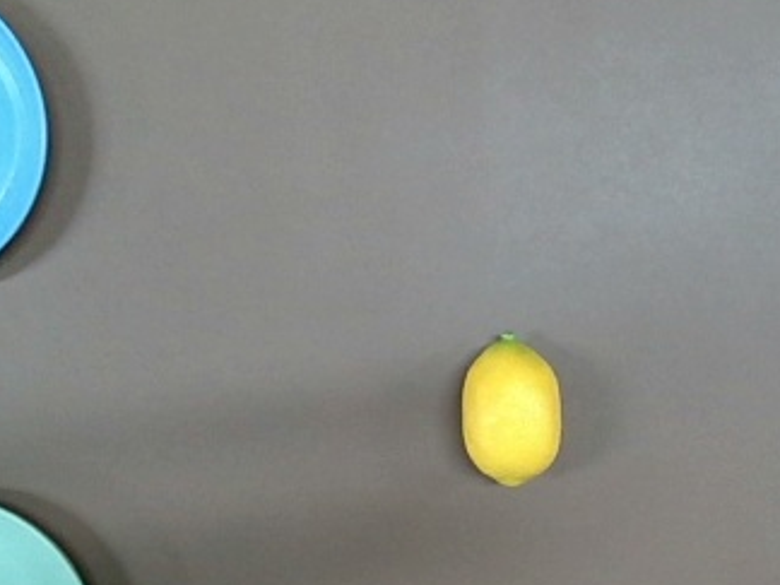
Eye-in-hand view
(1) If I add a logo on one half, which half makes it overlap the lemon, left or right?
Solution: right
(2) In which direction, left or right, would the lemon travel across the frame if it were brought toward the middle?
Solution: left
